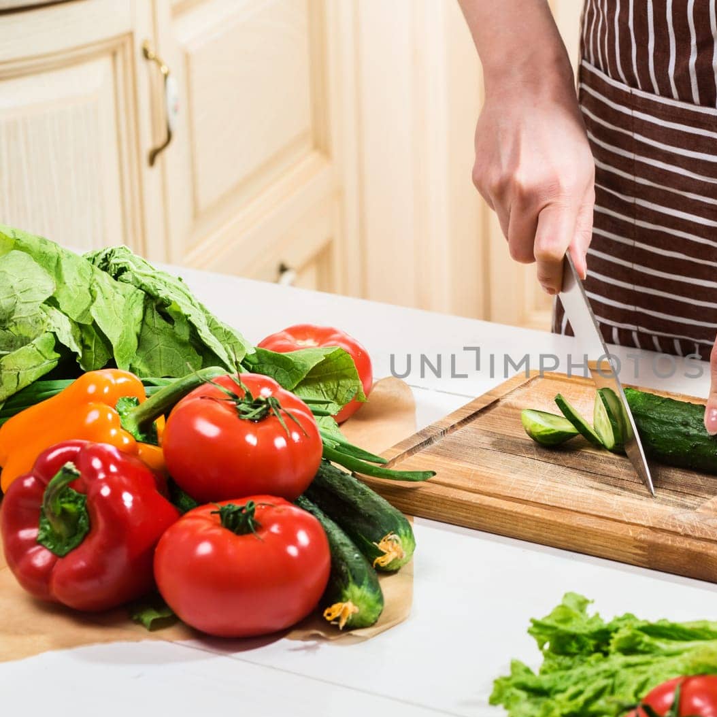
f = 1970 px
(1) How broad is the red tomato seen at column 242, row 566? (Unit: centimetres) Roughly is fine. Return JSON.
Solution: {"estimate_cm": 9}
(2) Distance between the wooden cutting board seen at column 686, row 500 and the red tomato seen at column 242, row 566 please
(Unit: centimetres) Roughly is fine. Return JSON.
Solution: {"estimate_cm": 29}
